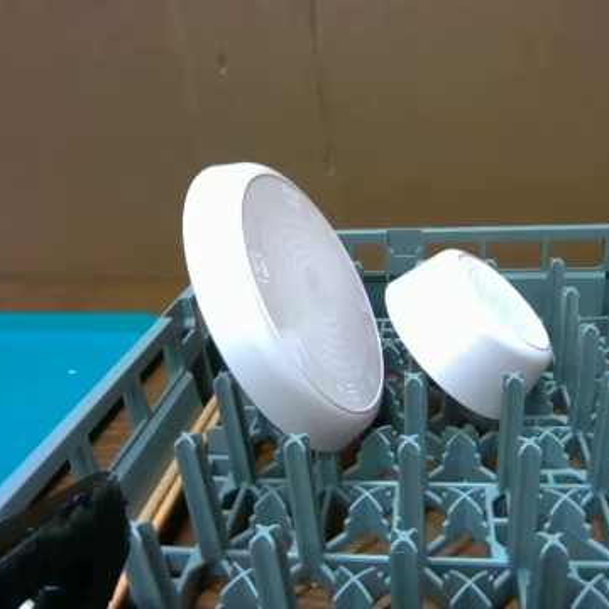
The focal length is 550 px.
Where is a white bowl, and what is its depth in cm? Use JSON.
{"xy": [276, 281], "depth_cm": 28.6}
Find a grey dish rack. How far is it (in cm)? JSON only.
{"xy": [532, 488], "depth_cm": 24.7}
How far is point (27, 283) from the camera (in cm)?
69.6
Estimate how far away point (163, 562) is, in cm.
22.1
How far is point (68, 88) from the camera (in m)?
0.586
